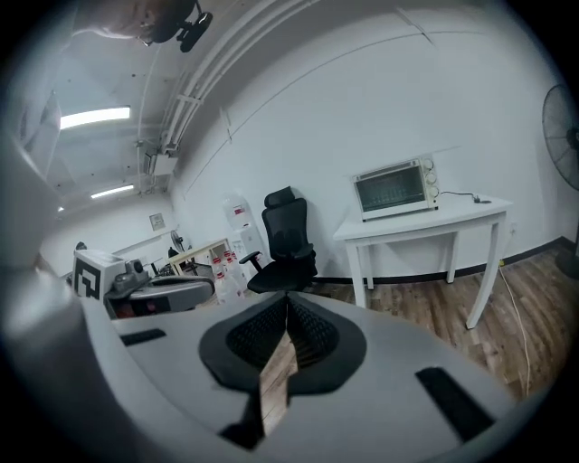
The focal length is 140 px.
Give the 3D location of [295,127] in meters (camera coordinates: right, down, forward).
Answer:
(0.063, -0.960, 1.124)

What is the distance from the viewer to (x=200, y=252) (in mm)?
1963

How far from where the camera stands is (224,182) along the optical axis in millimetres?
1936

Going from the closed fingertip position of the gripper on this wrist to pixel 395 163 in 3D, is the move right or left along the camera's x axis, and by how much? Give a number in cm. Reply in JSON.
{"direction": "right", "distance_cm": 49.8}

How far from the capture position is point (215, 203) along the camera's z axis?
224.8cm

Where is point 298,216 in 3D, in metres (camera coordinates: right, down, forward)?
(0.096, -0.108, 1.264)

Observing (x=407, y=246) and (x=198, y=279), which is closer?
(x=198, y=279)

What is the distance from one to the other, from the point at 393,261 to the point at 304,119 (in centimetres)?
151.5

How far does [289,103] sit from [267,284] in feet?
5.513

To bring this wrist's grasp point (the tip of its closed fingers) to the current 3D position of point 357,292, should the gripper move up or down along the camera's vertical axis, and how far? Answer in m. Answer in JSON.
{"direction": "down", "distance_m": 0.312}

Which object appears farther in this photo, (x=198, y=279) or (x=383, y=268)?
(x=383, y=268)

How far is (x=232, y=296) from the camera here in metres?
1.327

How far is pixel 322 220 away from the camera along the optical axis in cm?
128.6

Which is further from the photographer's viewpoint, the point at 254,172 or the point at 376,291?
the point at 254,172

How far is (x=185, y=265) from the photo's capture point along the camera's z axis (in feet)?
8.635

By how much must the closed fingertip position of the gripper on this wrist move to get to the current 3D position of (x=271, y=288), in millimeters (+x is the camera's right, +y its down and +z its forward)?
(-119, 395, 860)

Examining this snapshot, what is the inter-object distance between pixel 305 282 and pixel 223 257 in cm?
185.7

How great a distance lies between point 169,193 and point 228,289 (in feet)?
16.322

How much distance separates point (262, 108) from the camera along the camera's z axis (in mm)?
1226

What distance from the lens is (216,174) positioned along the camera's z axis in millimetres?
2005

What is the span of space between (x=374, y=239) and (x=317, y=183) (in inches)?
31.68

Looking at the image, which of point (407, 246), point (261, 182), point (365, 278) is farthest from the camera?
point (261, 182)

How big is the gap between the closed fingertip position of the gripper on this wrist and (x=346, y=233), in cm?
58.7

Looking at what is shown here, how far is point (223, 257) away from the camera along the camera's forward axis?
221.9 centimetres

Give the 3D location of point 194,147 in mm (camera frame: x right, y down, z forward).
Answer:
(-1916, -1643, 2236)

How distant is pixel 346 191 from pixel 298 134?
0.701 m

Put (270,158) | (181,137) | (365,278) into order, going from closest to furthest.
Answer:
(365,278), (270,158), (181,137)
